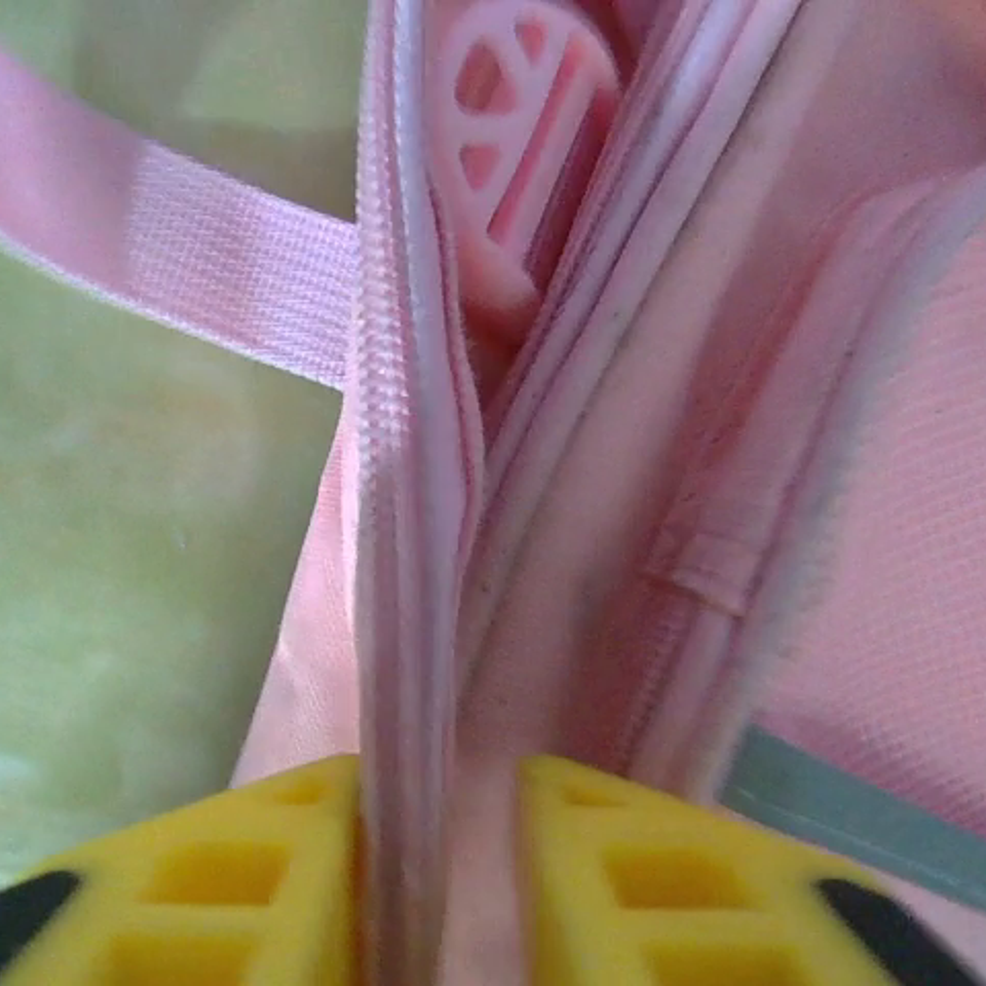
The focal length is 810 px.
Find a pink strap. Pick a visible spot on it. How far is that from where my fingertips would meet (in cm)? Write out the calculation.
Where the fingertips would meet: at (442, 744), depth: about 9.5 cm
Pink strap: at (116, 214), depth: about 12.1 cm
Ahead = object depth - fingertip depth = 12.1 - 9.5 = 2.6 cm
Right of the fingertips: about -4.9 cm
Down from the fingertips: about -7.2 cm
Total distance = sqrt(ahead^2 + right^2 + down^2) = sqrt(2.6^2 + (-4.9)^2 + (-7.2)^2) = 9.1 cm
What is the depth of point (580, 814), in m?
0.075
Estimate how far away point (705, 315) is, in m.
0.123
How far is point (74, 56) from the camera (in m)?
0.117
